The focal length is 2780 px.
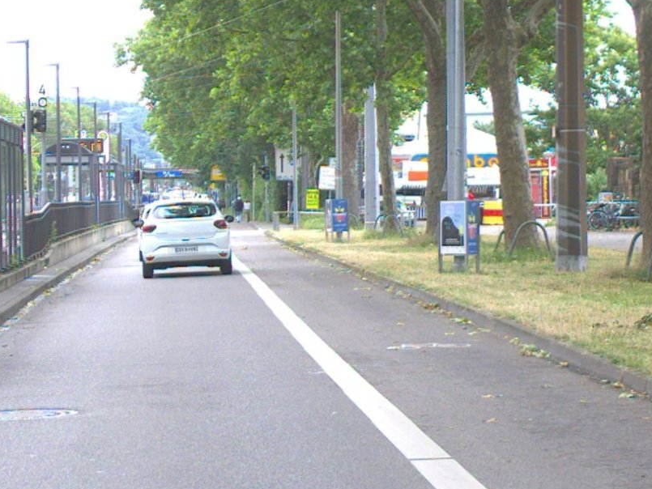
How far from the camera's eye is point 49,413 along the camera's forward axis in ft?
65.2

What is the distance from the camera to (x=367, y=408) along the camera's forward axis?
18856mm

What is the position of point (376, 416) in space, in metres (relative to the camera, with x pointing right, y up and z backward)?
(0.33, -1.12, -18.29)

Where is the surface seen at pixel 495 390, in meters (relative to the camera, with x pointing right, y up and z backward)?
(1.23, -1.06, -20.31)

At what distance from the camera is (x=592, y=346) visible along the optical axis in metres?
23.2

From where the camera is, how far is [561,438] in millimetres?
16526

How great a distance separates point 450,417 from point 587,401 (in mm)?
1211

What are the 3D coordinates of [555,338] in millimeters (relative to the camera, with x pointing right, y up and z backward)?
(2081, -852, -25392)

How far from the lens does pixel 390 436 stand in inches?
664

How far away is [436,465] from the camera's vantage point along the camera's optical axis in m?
15.2

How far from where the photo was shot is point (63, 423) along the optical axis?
18802 mm

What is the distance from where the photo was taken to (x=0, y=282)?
3805 centimetres

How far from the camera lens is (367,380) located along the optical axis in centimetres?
2165
